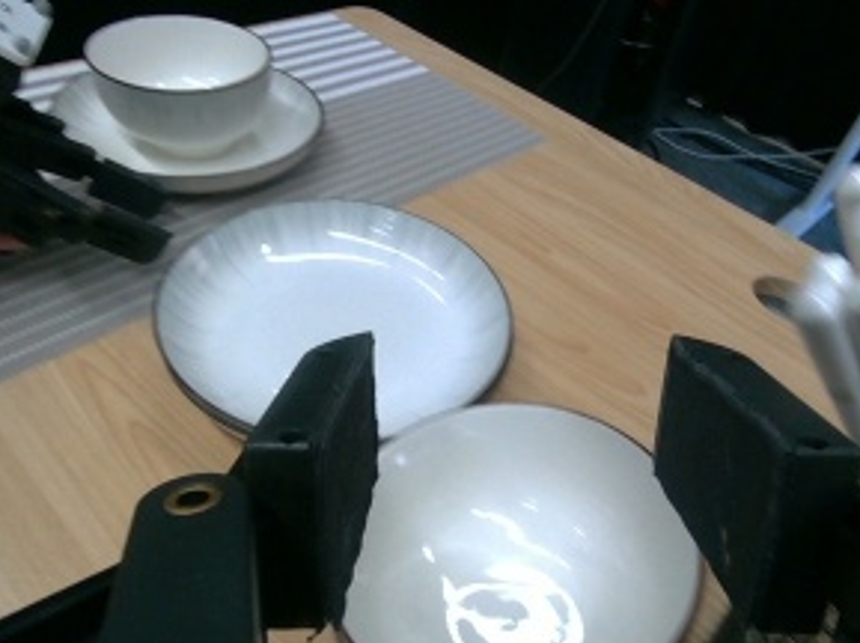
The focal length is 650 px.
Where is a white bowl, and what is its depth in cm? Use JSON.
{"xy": [180, 66], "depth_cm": 46.6}
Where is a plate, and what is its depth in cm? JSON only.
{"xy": [316, 272], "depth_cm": 38.3}
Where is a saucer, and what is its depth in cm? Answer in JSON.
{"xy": [224, 177], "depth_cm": 40.8}
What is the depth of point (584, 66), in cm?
154.1
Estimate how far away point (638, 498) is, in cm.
20.9
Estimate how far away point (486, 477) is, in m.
0.230
